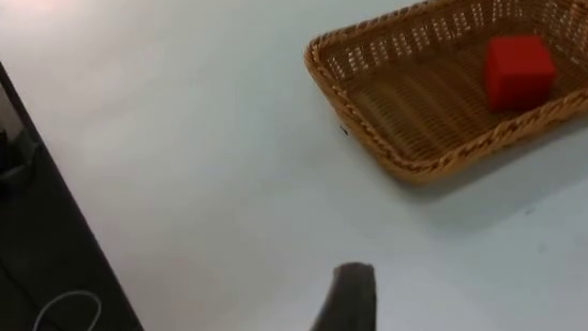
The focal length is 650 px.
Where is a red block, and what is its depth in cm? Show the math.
Position in the image: (519, 66)
Endpoints: (485, 72), (555, 72)
Apparent span = 555 - 485 = 70 px
Real span ≈ 6.2 cm
Depth = focal length * real span / apparent span = 650 * 6.2 / 70 = 57.6 cm
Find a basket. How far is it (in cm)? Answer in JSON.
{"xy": [398, 74], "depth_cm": 66.1}
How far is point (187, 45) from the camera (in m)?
0.72
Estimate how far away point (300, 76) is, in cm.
67.9
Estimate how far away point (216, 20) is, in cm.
74.9
